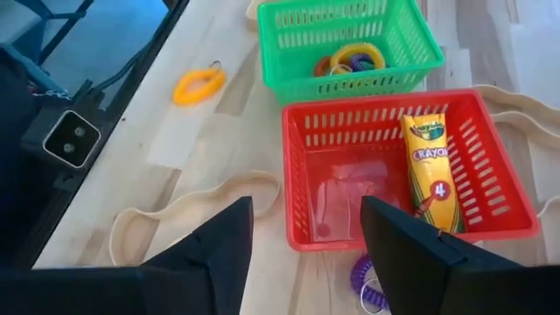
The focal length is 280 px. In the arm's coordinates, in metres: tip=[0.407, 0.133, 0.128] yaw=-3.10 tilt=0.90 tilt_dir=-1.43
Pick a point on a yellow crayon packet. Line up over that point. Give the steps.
Yellow crayon packet: at (429, 171)
Spot straight below the gripper: (318, 249)
Offset right in the image ≈ 0.086 m
Offset up in the image ≈ 0.060 m
Image right, in the arm's axes = (cos(yaw), sin(yaw)) = (cos(-3.10), sin(-3.10)) = (-0.999, -0.042)
Image up, in the arm's axes = (-sin(yaw), cos(yaw)) = (0.042, -0.999)
Move = offset right · image right + offset up · image up = 0.086 · (-0.999, -0.042) + 0.060 · (0.042, -0.999) = (-0.083, -0.064) m
Target = tip + move = (0.407, 0.133) + (-0.083, -0.064) = (0.324, 0.069) m
Distance to move = √((-0.083)² + (-0.064)²) = 0.105 m
Lined up before moving (within 0.02 m)? 0.105 ≥ 0.02, so no
